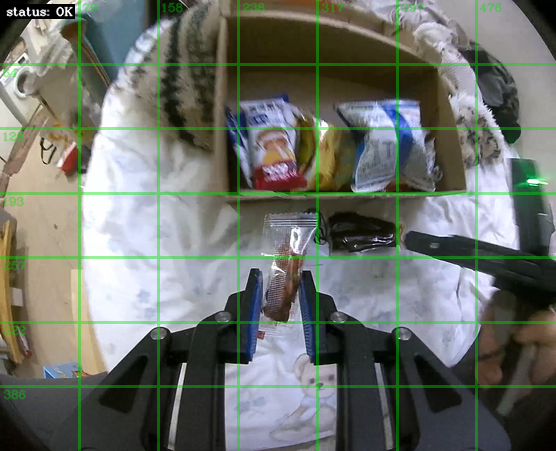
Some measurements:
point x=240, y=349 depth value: 66 millimeters
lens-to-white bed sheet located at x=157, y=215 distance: 208 millimeters
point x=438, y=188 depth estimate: 235 millimeters
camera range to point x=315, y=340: 70 millimeters
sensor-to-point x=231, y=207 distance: 222 millimeters
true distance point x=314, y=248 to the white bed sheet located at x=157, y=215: 175 millimeters
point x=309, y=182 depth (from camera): 191 millimeters
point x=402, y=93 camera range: 261 millimeters
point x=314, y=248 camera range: 224 millimeters
